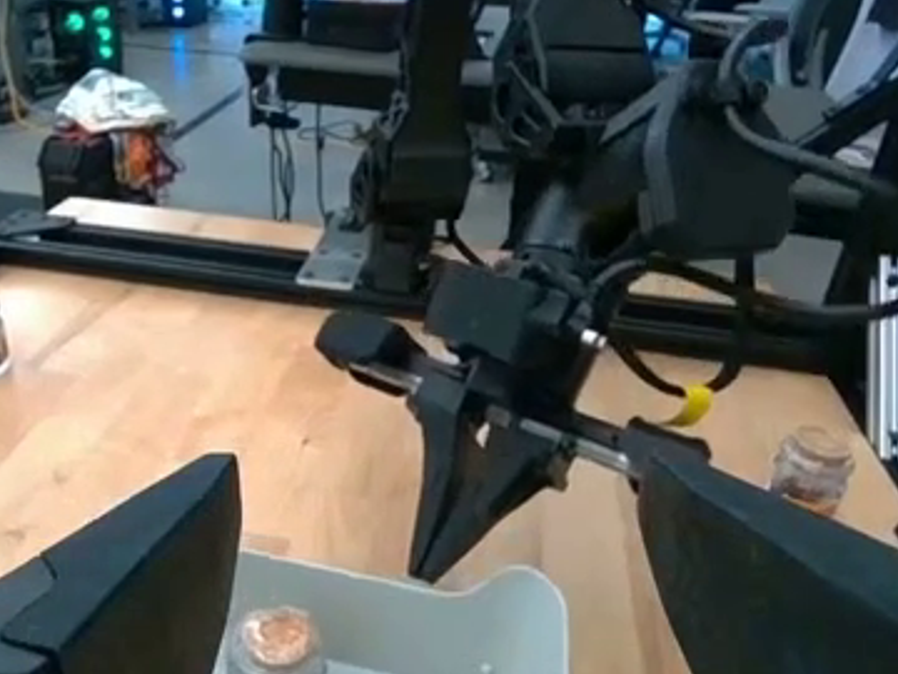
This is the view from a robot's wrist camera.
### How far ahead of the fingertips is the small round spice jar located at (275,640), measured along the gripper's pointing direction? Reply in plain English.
The small round spice jar located at (275,640): 16.7 centimetres.

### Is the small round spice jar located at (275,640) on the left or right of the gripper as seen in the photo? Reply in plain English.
For the small round spice jar located at (275,640), it's left.

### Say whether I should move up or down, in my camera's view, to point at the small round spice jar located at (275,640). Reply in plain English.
It has to go down to point at the small round spice jar located at (275,640).

